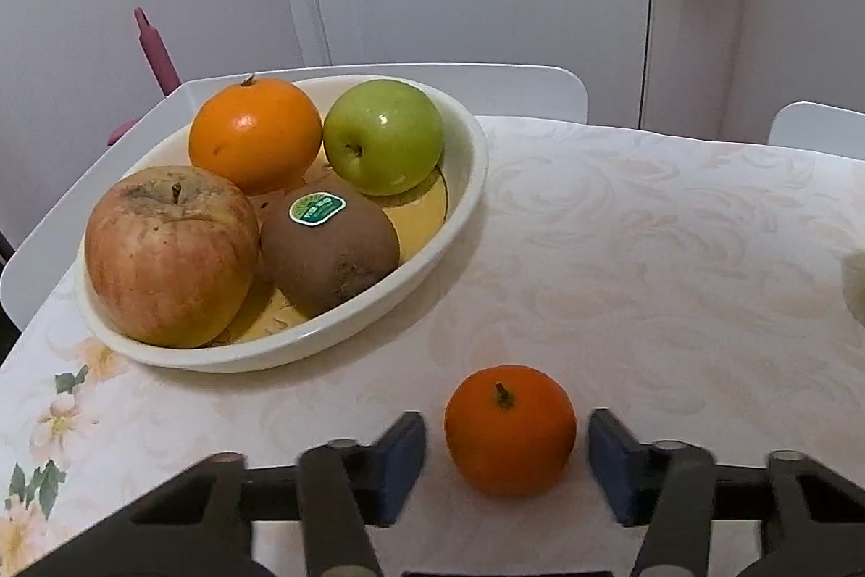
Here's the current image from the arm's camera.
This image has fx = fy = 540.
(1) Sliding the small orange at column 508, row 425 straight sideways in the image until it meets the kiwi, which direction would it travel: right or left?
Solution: left
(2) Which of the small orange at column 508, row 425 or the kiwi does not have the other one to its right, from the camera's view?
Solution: the small orange
